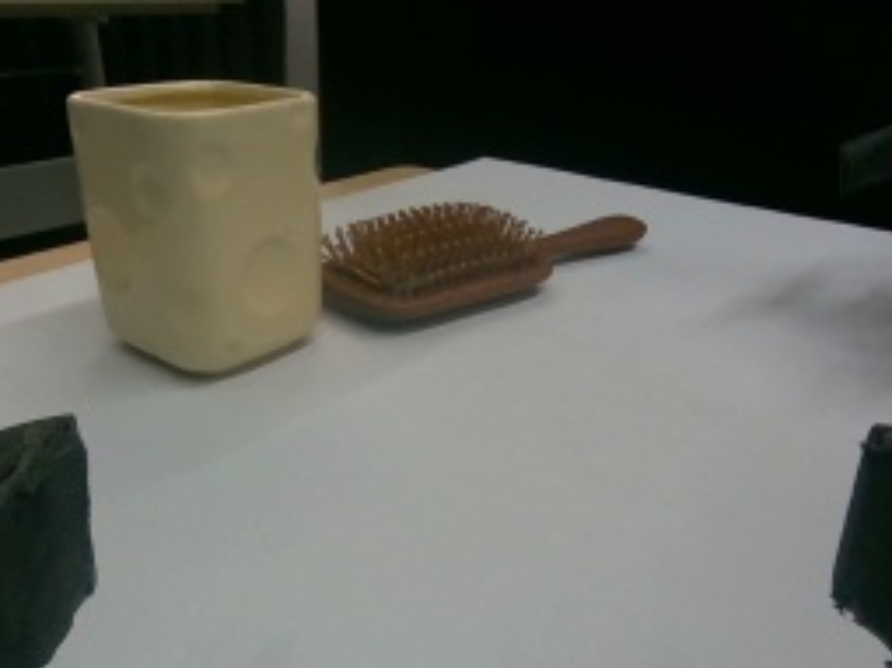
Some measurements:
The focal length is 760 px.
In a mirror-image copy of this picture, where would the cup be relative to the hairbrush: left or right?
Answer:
right
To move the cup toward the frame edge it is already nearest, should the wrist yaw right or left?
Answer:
right
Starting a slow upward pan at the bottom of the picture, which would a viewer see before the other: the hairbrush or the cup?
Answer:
the hairbrush
